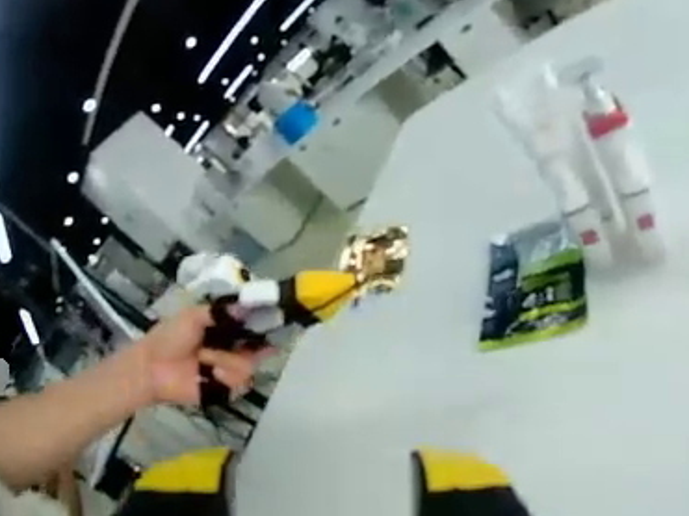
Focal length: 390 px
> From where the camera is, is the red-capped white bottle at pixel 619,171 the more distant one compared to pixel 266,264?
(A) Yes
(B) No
B
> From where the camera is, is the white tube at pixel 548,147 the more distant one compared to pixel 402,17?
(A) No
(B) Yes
A
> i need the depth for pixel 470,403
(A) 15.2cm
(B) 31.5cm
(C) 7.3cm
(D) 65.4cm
B
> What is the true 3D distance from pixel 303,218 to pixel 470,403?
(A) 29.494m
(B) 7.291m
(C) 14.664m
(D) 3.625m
D
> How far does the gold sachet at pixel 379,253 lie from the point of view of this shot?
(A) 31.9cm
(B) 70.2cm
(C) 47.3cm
A
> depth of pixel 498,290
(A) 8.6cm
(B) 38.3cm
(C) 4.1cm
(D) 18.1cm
B
